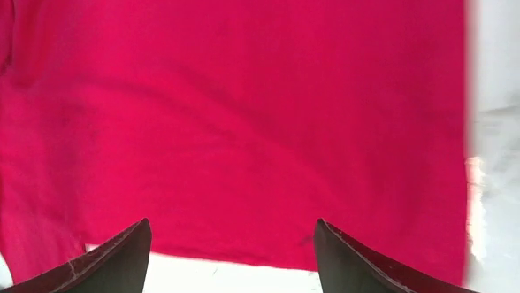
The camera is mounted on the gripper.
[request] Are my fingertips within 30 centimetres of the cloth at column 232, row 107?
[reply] yes
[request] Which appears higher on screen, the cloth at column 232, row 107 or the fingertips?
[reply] the cloth at column 232, row 107
